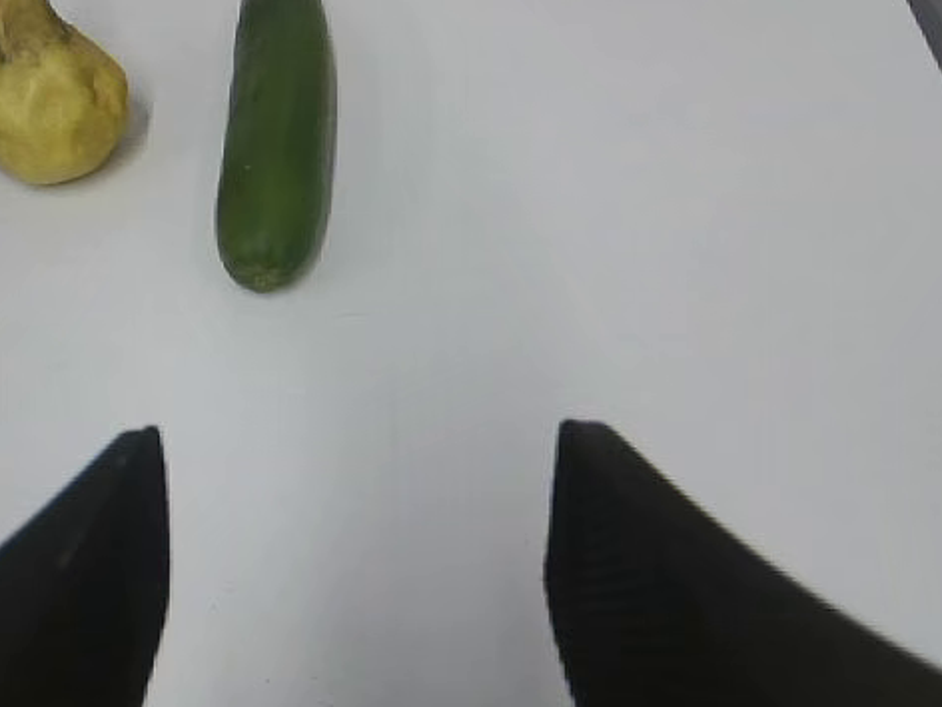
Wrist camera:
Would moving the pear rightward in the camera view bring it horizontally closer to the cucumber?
Yes.

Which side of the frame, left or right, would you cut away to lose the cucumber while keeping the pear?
Right.

